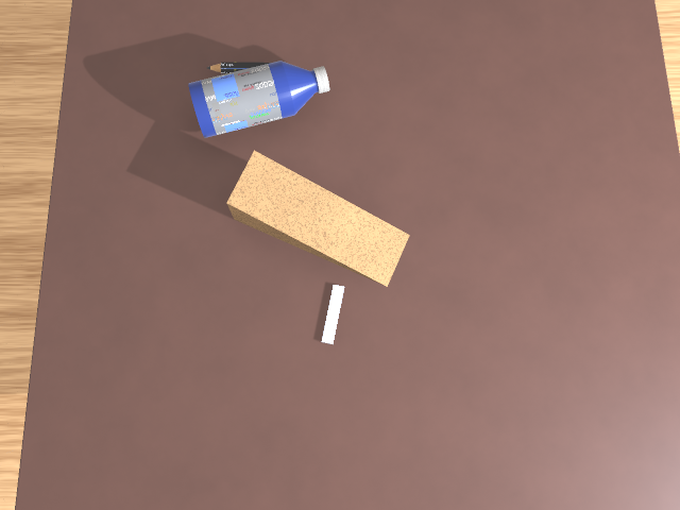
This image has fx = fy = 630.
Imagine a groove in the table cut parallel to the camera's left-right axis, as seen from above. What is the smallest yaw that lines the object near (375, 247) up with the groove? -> 24°
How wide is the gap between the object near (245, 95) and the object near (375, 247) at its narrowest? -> 47 mm
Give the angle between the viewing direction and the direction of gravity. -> 15°
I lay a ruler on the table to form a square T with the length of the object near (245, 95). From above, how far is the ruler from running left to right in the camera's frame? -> 69°
